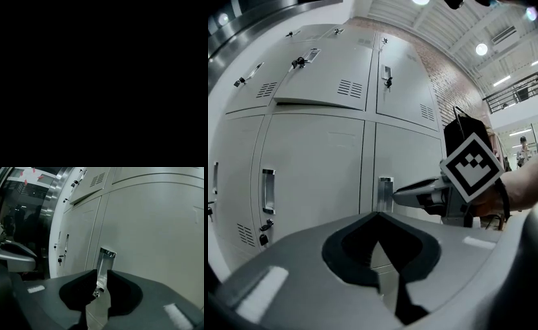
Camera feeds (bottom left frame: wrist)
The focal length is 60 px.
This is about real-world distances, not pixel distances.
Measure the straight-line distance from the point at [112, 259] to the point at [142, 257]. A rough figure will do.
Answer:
6cm
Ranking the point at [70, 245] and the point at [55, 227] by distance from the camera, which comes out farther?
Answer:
The point at [55, 227]
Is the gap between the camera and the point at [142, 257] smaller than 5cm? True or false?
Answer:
False
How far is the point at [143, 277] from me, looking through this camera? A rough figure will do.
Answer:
8cm
